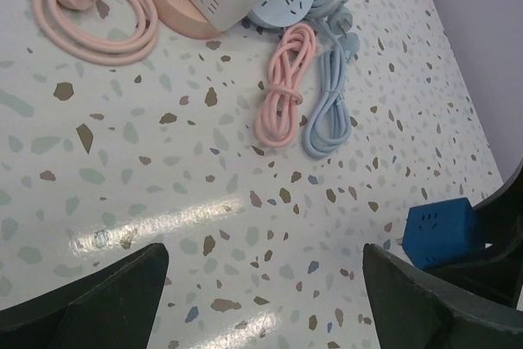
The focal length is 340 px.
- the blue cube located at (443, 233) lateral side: Right.
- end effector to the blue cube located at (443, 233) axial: 3.9 in.
